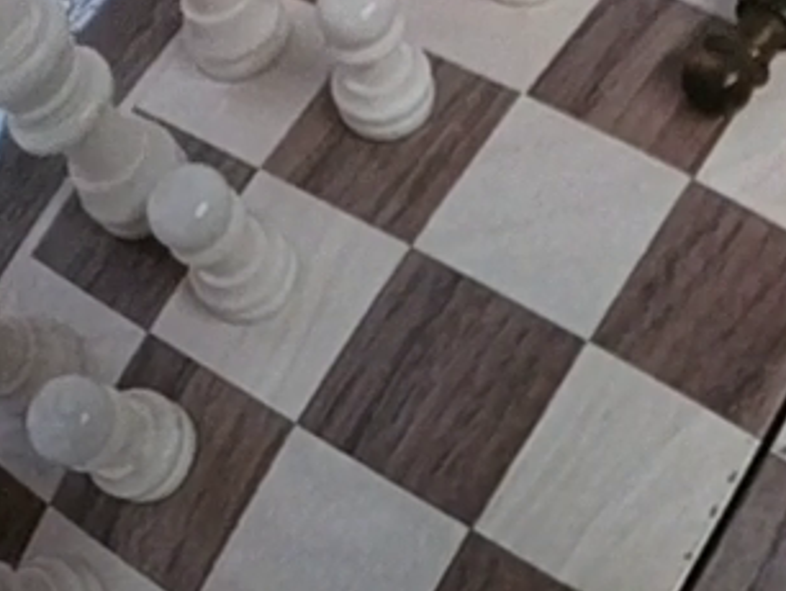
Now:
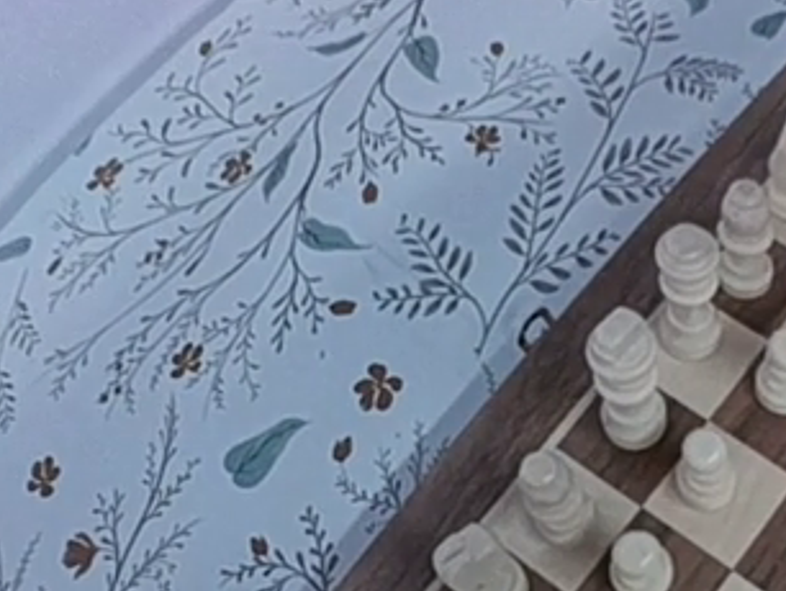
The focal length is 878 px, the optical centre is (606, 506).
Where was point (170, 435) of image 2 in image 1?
out of view
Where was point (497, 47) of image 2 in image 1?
out of view
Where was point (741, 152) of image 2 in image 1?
out of view
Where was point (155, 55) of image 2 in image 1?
out of view
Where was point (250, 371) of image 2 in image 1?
out of view
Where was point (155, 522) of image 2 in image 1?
out of view
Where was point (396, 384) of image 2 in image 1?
out of view
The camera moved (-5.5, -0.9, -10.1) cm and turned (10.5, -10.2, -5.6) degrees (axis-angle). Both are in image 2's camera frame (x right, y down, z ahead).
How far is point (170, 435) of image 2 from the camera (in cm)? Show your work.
Same point in image 1: out of view, so can't triangulate
Depth by eye ≈ 28.5 cm
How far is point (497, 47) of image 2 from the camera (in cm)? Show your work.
Same point in image 1: out of view, so can't triangulate
Depth by eye ≈ 32.5 cm
